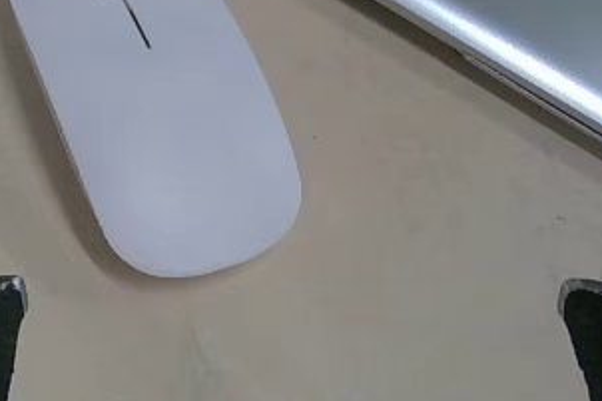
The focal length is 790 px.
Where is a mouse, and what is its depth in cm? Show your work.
Pixel: (162, 100)
Edges: (61, 133), (254, 56)
Size in the image = √((254 - 61)² + (133 - 56)²) = 208 px
Actual size ≈ 5.3 cm
Distance = focal length · actual size / size in the image = 790 · 5.3 / 208 = 20.1 cm
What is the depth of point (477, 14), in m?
0.232
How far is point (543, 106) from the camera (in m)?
0.226
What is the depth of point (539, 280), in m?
0.196
